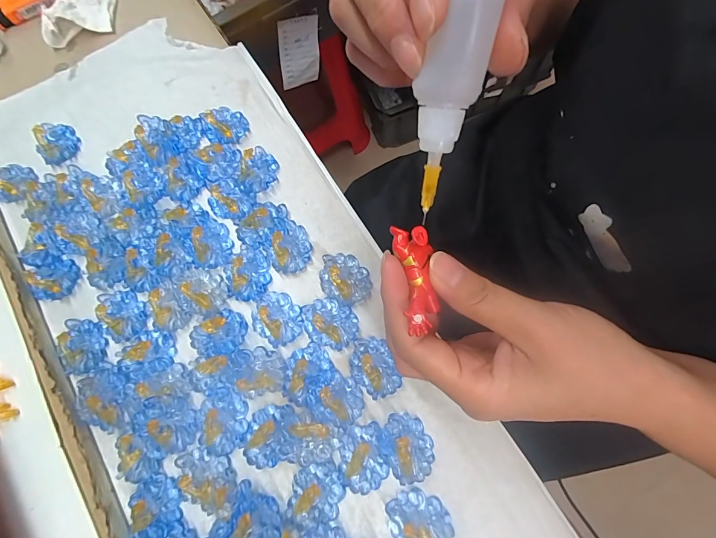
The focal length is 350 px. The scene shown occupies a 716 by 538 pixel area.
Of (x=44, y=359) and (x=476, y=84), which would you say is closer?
(x=476, y=84)

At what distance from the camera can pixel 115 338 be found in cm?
23.4

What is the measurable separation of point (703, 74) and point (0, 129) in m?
0.465

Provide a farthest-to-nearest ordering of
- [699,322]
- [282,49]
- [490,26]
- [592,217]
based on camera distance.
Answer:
[282,49] > [592,217] > [699,322] > [490,26]

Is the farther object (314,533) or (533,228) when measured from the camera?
(533,228)

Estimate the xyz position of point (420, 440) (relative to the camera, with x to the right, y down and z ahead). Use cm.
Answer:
(3.7, 10.2, 21.0)

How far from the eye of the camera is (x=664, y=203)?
0.178 metres

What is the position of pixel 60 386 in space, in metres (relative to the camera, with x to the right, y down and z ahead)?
(-0.187, 0.074, 0.223)

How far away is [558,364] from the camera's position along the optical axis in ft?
0.451

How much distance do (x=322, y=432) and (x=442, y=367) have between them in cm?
9.6

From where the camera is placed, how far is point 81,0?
307 millimetres

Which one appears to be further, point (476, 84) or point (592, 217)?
point (592, 217)

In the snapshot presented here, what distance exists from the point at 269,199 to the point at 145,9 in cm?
21.5

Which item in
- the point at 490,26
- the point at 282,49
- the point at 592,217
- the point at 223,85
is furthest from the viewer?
the point at 282,49

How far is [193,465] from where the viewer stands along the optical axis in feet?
0.704

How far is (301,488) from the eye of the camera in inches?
8.09

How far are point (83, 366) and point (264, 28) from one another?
18.51 inches

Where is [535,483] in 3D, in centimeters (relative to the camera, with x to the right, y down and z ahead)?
(10.0, 12.1, 20.0)

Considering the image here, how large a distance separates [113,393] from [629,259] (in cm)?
31.7

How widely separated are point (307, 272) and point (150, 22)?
0.849 feet

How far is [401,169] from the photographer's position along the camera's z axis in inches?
14.25

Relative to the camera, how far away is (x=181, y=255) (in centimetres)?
24.7

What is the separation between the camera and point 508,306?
0.144 m
